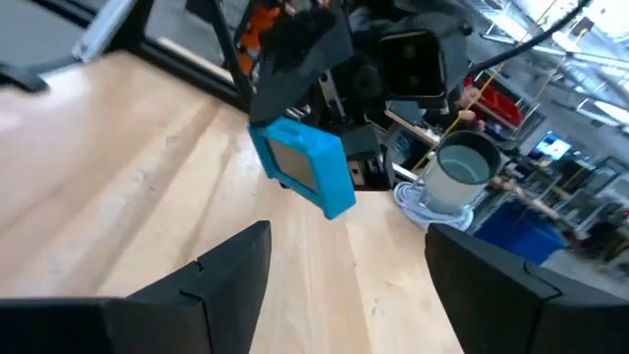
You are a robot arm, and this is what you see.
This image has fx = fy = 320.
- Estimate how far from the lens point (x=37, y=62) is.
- 37.7cm or so.
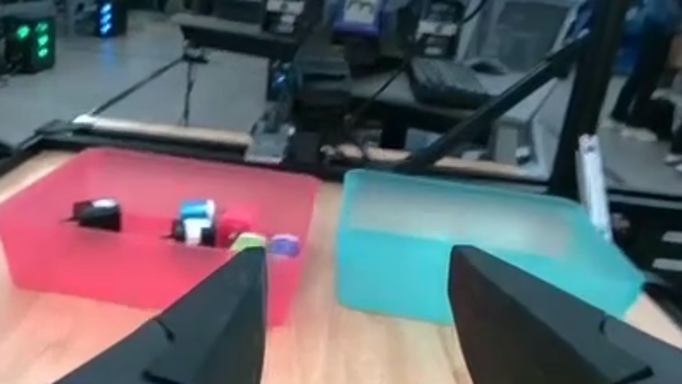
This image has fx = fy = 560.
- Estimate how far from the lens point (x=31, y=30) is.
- 441.2cm or so.
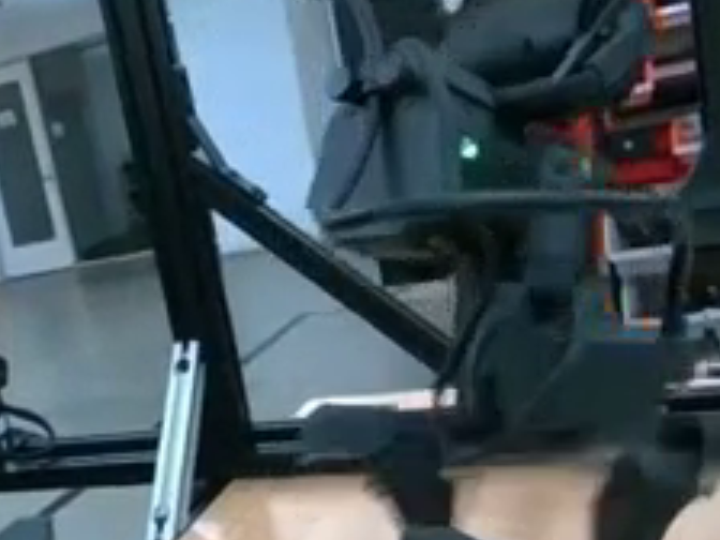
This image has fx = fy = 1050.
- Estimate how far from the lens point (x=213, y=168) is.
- 70.7cm or so.
